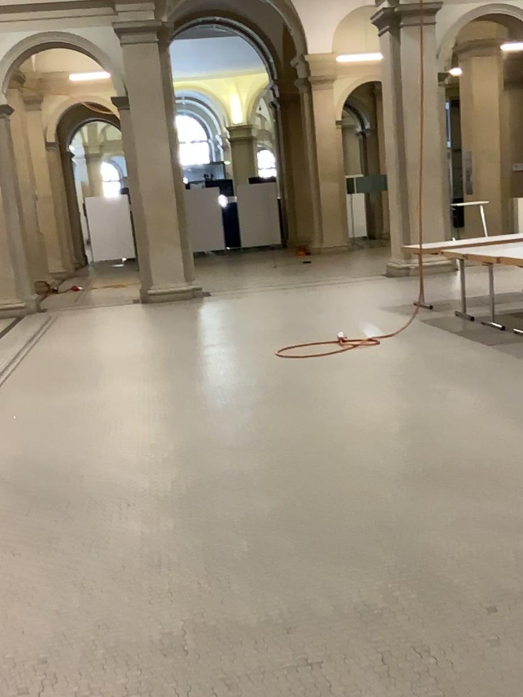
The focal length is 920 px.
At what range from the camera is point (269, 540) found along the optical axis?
404cm

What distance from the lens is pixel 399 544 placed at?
3.85 metres

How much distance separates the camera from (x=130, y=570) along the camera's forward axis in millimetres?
3860

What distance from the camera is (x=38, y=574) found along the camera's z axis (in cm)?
393

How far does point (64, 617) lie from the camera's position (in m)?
3.47

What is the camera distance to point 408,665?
286cm

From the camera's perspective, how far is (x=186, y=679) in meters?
2.92

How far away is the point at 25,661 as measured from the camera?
3155 mm
